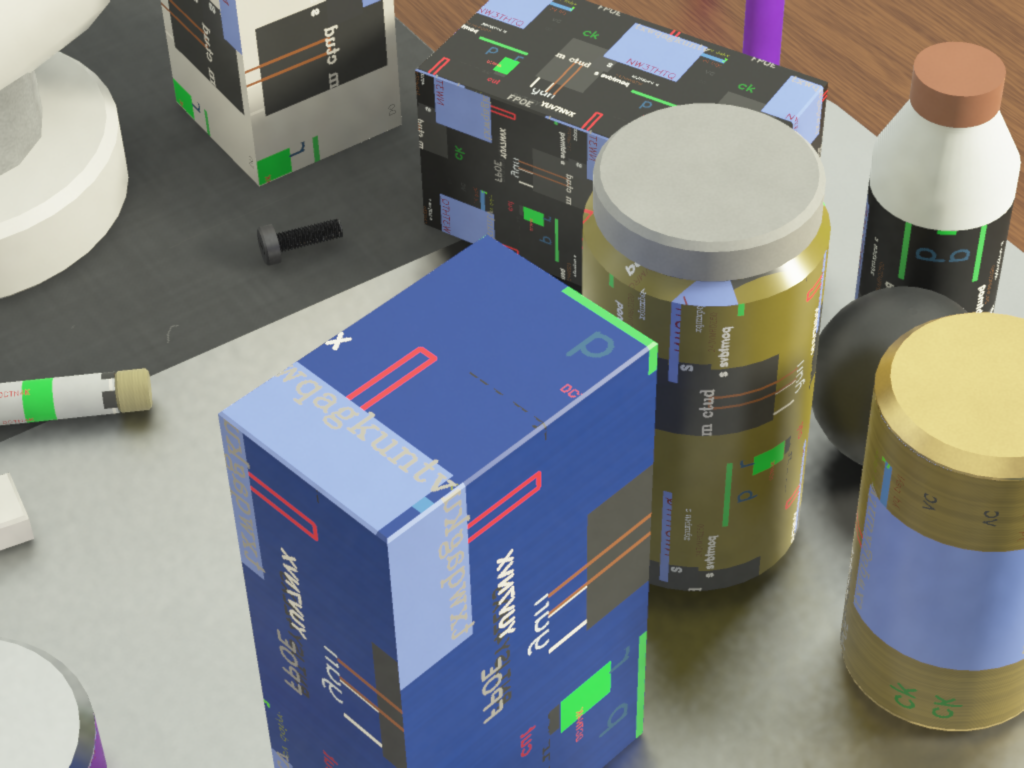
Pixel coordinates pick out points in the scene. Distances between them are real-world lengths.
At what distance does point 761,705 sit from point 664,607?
49mm

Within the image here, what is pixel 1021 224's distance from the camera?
1803mm

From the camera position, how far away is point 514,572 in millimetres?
572

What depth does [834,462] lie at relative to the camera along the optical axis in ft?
2.510

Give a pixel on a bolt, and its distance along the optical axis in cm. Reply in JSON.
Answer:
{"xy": [294, 238], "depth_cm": 84.1}

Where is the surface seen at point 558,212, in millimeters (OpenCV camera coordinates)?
(17, -63, 813)

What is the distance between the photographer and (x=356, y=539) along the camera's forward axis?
1.743 feet

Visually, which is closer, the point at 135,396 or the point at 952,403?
the point at 952,403

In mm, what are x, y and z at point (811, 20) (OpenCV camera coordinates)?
(273, -332, 2011)

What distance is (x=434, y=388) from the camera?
0.556 metres

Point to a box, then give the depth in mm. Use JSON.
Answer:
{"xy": [452, 528], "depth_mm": 538}

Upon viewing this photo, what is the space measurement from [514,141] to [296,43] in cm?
10.3

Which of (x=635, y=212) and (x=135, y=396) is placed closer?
(x=635, y=212)

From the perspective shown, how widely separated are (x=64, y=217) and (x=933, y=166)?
12.68 inches

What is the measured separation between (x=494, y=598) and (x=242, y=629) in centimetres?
16.9

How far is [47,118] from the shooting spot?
85.6cm

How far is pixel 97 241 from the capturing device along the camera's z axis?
0.850m

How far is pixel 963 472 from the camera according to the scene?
1.969ft

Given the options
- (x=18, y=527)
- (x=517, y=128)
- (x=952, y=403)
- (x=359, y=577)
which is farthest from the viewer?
(x=517, y=128)
